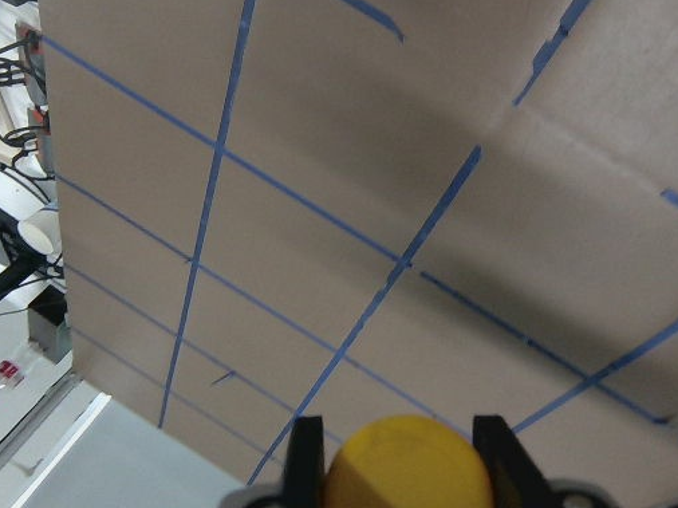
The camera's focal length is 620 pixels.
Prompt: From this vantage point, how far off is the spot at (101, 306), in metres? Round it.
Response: Roughly 1.13m.

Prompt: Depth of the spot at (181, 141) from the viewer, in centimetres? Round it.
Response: The camera is 71cm from the spot at (181, 141).

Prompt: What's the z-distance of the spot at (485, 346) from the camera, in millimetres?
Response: I'd estimate 713mm.

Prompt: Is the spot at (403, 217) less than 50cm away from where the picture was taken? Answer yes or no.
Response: no

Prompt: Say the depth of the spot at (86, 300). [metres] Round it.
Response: Approximately 1.15m.

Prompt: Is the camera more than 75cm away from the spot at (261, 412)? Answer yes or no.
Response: yes

